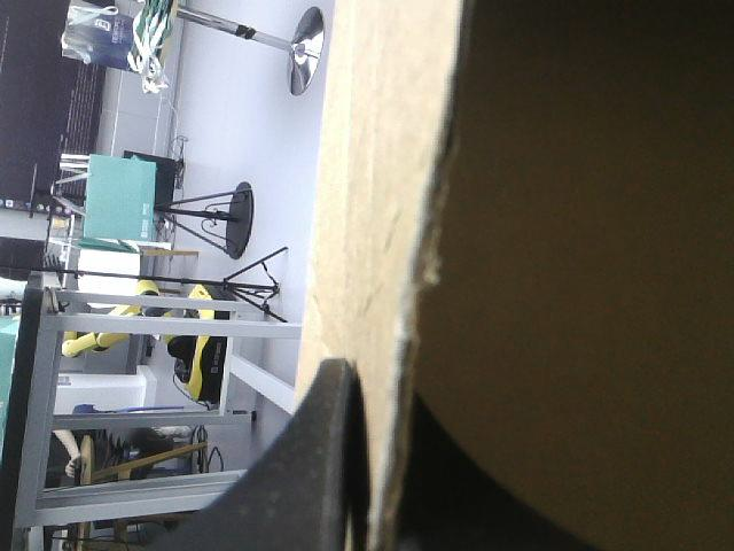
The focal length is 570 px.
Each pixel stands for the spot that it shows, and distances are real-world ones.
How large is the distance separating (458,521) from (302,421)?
32 millimetres

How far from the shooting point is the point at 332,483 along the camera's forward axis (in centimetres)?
7.2

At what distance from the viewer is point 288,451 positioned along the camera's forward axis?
0.080 metres

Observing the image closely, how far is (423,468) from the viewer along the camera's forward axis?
76mm

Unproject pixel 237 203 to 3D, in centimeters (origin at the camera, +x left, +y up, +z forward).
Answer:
(62.3, 21.8, 284.2)

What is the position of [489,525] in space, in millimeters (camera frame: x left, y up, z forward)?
(-14, -30, 62)

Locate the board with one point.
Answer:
(379, 172)

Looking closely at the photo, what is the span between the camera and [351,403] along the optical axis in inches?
3.80

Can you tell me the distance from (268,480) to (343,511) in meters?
0.011

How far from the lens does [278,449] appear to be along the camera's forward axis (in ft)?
0.266

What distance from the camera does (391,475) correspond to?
75mm

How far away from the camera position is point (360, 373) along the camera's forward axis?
0.102 meters

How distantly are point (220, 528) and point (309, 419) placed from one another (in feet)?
0.094

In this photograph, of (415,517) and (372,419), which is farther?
(372,419)

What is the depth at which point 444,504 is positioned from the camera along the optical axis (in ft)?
0.220
